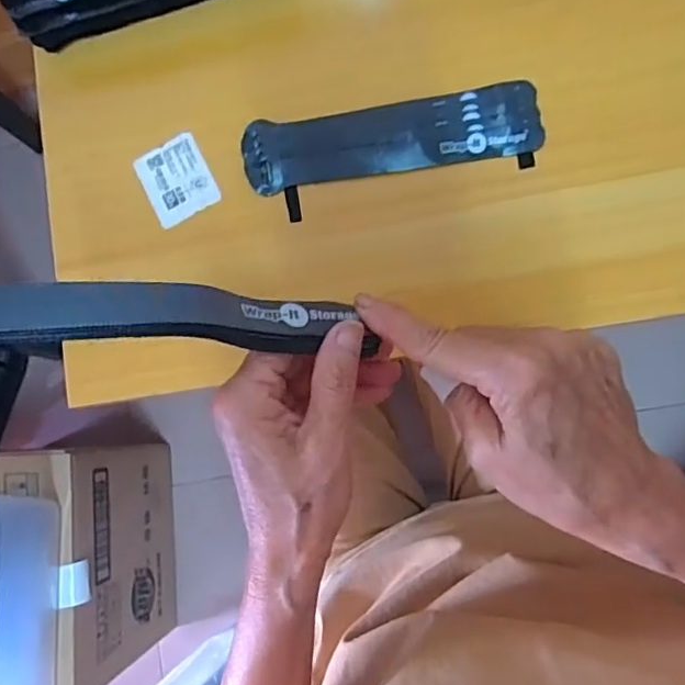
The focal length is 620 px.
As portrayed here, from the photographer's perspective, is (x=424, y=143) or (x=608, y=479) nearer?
(x=608, y=479)

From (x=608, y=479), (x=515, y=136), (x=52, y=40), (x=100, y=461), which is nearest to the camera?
(x=608, y=479)

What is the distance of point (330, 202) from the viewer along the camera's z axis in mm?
442

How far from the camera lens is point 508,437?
245mm

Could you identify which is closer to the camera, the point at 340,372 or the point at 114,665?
the point at 340,372

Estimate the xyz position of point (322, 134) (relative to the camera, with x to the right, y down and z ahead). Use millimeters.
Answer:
(-15, -146, 444)

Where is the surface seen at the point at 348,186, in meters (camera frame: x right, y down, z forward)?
(0.004, -0.109, 0.441)

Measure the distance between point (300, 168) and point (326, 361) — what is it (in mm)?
225

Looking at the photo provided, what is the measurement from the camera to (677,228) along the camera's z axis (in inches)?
16.87

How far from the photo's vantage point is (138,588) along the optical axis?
80.8cm

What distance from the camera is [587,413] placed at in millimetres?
245

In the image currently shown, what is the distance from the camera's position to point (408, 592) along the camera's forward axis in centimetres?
37.3

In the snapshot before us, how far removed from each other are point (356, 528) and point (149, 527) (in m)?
0.49

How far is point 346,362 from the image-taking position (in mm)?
262

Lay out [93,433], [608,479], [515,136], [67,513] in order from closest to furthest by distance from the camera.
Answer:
1. [608,479]
2. [515,136]
3. [67,513]
4. [93,433]

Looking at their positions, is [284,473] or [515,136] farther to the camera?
[515,136]

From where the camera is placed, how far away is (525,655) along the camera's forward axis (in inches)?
10.57

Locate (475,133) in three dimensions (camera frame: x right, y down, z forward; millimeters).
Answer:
(90, -141, 431)

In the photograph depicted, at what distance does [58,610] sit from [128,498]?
180mm

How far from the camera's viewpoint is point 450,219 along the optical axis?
1.404 feet

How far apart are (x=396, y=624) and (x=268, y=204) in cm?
29.0

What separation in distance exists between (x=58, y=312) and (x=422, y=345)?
147 millimetres

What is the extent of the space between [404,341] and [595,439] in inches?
3.34
